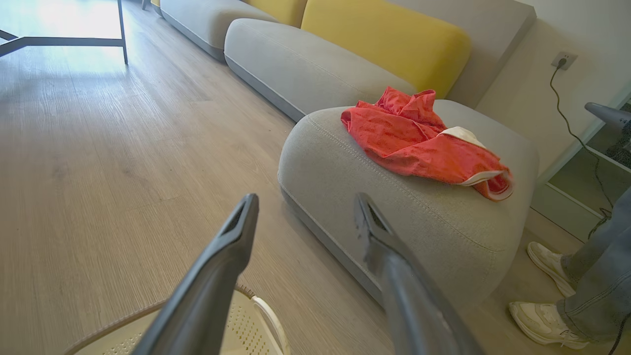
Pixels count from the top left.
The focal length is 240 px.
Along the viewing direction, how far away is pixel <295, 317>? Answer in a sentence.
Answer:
Pixel <295, 317> is at a depth of 0.55m.
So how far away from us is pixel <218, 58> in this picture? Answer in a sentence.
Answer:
The estimated depth of pixel <218, 58> from the camera is 1.69m.
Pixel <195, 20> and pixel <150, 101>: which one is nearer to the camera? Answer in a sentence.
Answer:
Comparing pixel <195, 20> and pixel <150, 101>, the smaller distance from the camera belongs to pixel <150, 101>.
